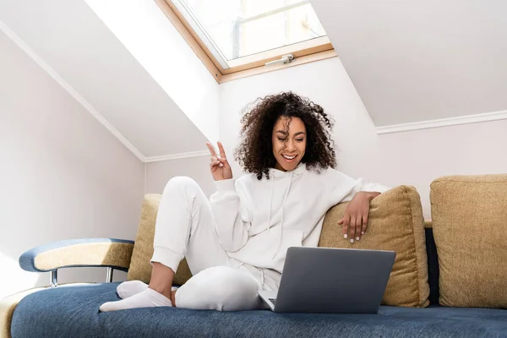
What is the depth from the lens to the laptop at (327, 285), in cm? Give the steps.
Edges: (259, 291), (383, 292)
True span parallel to the image plane ≈ 28.1 cm
Span in the image = √((383 − 259)² + (292 − 291)²) = 124 px
Focal length ≈ 490 px
Depth = focal length × true span / span in the image = 490 × 28.1 / 124 = 111.0 cm
